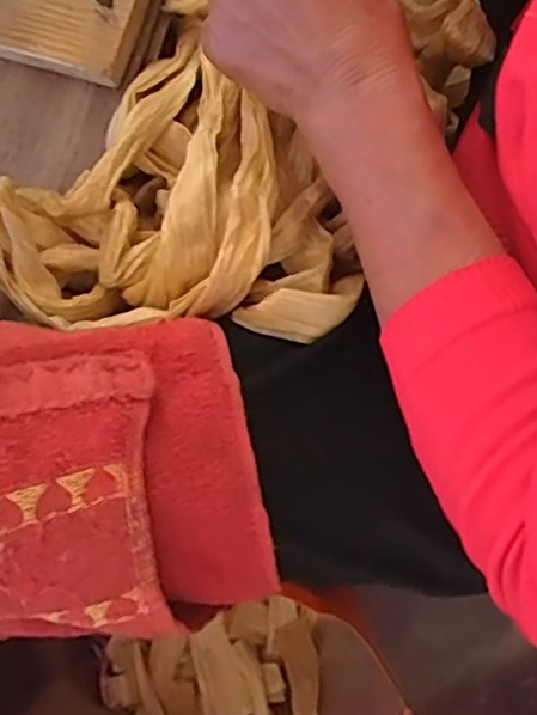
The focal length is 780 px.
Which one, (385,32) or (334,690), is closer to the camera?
(385,32)

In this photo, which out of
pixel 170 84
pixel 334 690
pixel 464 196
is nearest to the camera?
pixel 464 196

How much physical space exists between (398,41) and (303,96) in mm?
47

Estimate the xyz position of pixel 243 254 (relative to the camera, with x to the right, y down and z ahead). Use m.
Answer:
(-0.011, -0.048, 0.354)

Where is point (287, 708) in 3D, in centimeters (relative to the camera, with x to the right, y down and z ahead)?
(1.5, 24.0, 58.0)

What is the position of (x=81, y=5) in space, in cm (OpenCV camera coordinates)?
(-10.4, -19.6, 41.3)

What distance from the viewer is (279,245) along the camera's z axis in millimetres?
366

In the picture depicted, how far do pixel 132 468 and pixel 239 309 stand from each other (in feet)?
0.315

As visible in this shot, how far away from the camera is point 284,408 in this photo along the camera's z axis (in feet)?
1.138

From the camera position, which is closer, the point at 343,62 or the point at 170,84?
the point at 343,62

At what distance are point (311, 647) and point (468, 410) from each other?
1.118ft

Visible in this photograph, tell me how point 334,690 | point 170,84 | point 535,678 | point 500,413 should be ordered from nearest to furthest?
point 500,413 < point 170,84 < point 334,690 < point 535,678

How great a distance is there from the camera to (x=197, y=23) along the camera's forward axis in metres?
0.452

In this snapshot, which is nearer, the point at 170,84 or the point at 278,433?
the point at 278,433

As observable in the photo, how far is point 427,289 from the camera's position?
29.5 cm

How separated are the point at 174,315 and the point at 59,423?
8.4 cm

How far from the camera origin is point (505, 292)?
11.30 inches

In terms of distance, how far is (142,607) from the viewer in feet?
1.021

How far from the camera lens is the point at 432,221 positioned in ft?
0.970

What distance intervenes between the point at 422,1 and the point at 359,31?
0.188m

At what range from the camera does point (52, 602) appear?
299 millimetres

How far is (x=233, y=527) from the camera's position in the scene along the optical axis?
1.074 ft

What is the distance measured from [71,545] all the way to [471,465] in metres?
0.146
